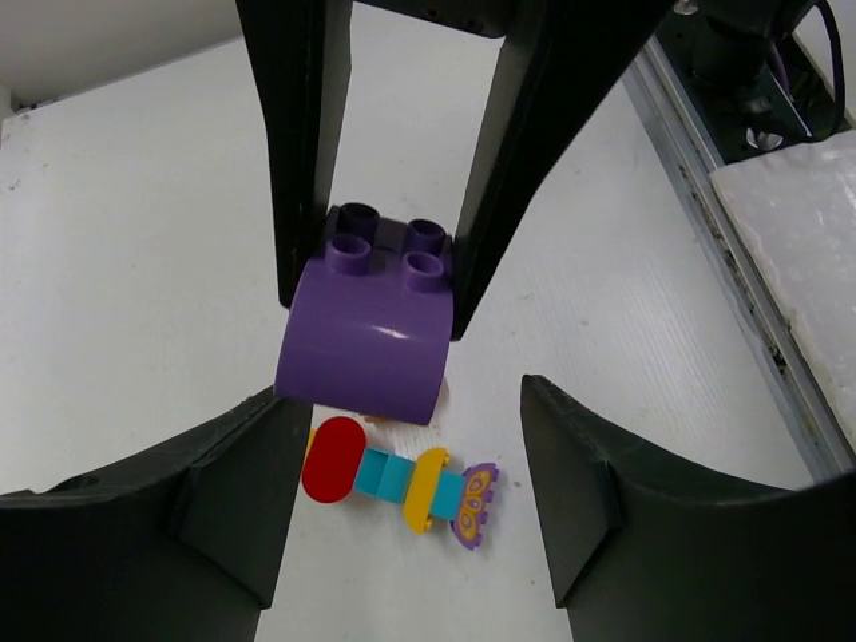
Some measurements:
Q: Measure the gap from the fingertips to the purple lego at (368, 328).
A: 2.0 in
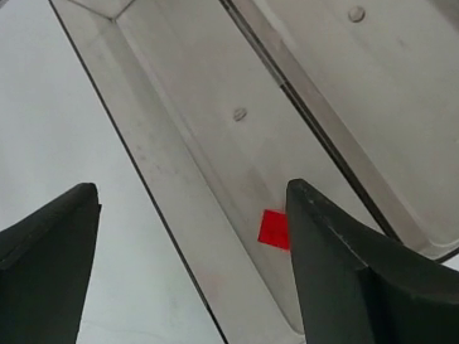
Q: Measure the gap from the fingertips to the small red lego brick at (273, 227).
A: 3.8 in
